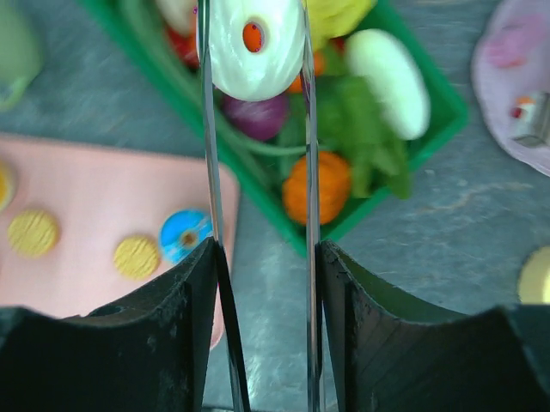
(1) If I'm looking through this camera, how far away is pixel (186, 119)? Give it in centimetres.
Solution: around 32.8 cm
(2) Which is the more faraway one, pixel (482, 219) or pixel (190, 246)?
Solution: pixel (482, 219)
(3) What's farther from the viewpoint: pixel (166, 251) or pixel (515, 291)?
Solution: pixel (515, 291)
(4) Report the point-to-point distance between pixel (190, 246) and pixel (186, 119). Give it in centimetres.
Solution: around 13.1 cm
